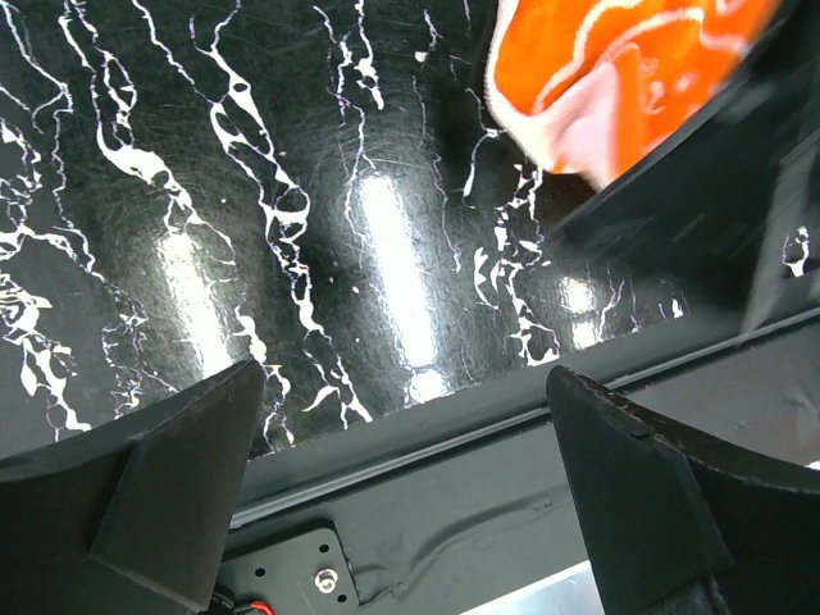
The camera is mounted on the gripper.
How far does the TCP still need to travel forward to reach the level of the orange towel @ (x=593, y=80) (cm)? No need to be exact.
About 21 cm.

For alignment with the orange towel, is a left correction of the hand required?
No.

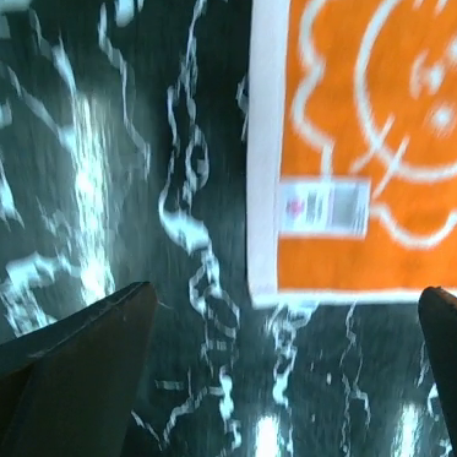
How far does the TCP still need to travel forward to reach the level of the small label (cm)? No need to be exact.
About 10 cm.

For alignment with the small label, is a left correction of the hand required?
No.

